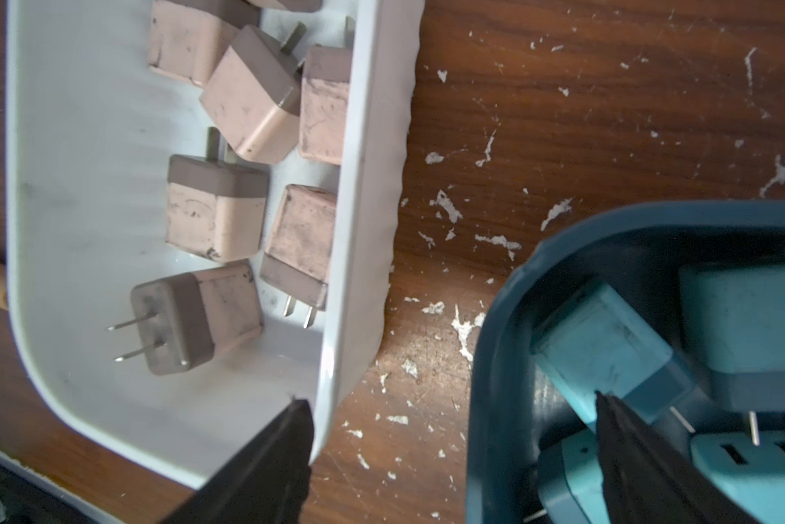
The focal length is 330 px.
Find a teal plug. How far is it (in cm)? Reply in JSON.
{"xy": [596, 346], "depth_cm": 12.3}
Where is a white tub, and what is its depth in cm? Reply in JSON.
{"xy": [99, 120], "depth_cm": 16.2}
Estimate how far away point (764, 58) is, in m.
0.129
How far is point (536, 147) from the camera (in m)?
0.151
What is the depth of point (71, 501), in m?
0.254
